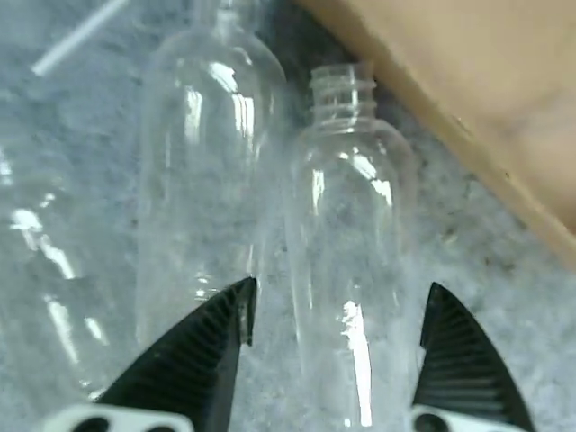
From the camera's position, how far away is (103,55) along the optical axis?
136 millimetres

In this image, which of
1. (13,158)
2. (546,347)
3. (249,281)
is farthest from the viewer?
(546,347)

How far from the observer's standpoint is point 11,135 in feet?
0.47

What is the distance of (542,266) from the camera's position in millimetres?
156

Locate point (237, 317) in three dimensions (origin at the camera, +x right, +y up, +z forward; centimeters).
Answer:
(-1.7, -2.7, 11.0)

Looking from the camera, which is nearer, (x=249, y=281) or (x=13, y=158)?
(x=249, y=281)

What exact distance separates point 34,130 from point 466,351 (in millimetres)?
151

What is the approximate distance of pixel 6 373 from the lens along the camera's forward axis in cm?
16.6

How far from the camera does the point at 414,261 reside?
6.16 inches

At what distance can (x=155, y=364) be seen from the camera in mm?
88

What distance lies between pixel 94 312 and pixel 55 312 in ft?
0.05

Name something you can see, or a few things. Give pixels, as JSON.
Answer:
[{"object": "uncapped bottle", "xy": [346, 225]}]

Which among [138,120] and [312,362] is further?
[312,362]

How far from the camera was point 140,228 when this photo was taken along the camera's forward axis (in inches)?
5.95

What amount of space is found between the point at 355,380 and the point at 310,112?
10.9 centimetres

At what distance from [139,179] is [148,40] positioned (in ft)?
0.15

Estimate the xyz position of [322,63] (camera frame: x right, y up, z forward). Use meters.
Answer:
(0.008, 0.052, 0.137)

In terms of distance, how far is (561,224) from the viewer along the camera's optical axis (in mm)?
148
